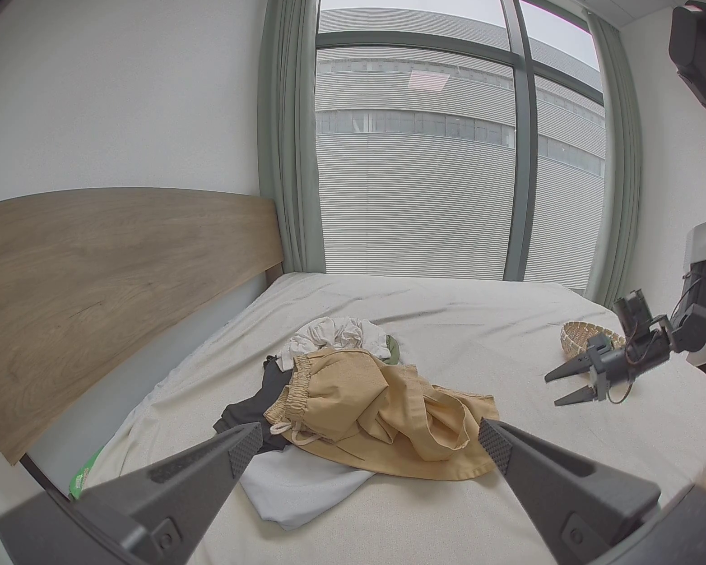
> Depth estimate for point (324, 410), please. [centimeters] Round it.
30 centimetres
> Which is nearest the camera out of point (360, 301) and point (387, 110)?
point (360, 301)
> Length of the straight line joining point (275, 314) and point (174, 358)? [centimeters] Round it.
40 centimetres
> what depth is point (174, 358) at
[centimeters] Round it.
56 centimetres
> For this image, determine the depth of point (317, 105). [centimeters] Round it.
133 centimetres
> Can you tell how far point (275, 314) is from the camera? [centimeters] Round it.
88 centimetres
